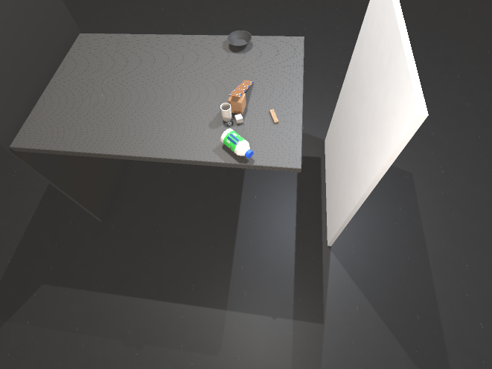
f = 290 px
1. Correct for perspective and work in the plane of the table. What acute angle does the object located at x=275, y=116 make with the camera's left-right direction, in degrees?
75 deg.
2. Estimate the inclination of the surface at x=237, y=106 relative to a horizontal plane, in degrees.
89 deg.
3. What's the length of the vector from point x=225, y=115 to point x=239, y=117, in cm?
5.1 cm.
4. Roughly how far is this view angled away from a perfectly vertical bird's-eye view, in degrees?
27 deg.
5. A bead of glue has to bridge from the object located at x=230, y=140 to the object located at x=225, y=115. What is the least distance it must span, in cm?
7.0 cm.
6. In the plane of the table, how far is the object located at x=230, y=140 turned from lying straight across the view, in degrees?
46 deg.
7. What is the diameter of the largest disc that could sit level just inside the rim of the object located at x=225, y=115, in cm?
3.5 cm.
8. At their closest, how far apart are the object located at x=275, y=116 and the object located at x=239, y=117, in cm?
11.0 cm.
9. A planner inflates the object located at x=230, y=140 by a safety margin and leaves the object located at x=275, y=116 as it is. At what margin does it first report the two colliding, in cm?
14.6 cm.
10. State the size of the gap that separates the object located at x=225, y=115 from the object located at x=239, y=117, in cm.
1.3 cm.
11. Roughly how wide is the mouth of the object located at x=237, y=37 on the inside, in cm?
10.5 cm.
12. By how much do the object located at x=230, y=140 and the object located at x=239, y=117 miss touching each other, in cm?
5.4 cm.
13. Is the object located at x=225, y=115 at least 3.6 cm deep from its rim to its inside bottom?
Yes.
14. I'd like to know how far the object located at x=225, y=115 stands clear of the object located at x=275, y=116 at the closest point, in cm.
14.7 cm.
